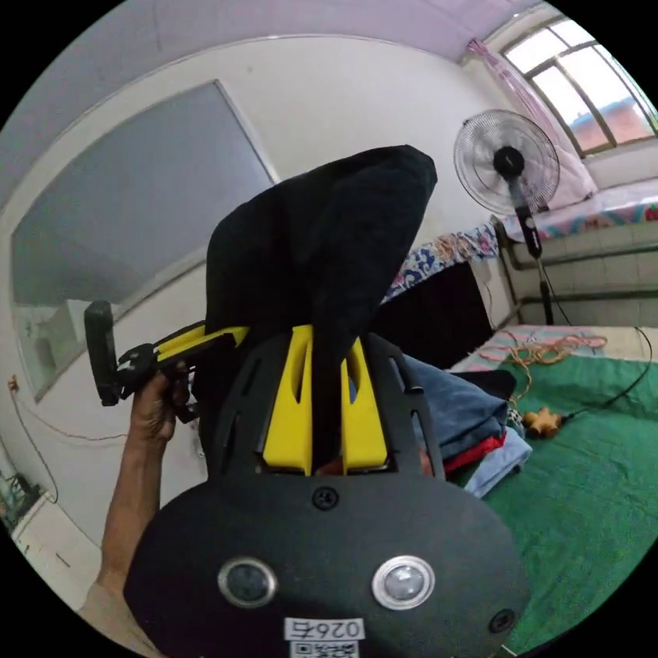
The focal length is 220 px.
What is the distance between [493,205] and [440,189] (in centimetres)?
49.7

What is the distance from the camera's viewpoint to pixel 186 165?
2.893ft

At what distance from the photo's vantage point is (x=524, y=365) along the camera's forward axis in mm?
717

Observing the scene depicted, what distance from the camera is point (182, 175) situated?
0.89m

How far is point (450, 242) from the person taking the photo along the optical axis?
1122 millimetres

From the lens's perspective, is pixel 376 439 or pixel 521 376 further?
pixel 521 376

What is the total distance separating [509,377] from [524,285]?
4.519 feet

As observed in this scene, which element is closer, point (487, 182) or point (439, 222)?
point (487, 182)

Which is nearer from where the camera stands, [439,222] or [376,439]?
[376,439]

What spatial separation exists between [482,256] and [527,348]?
732mm

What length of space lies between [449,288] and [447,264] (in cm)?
13.5

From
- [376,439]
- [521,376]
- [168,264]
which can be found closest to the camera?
[376,439]

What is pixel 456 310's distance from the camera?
113.6 centimetres

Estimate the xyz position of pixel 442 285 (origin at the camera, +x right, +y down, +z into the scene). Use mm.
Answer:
(633, -246, 1112)

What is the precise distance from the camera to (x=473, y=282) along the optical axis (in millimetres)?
1162

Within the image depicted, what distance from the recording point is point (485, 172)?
0.80 metres

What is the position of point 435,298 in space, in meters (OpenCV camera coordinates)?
(0.581, -0.168, 1.106)

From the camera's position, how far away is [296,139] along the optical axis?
40.15 inches

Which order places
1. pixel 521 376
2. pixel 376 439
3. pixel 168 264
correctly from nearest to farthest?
pixel 376 439 < pixel 521 376 < pixel 168 264

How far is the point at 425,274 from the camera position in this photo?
3.557 ft

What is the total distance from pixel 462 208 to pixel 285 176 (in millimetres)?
1249

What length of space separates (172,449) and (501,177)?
218.8 centimetres

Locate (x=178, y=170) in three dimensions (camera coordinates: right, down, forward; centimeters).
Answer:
(-86.6, -90.8, 87.5)
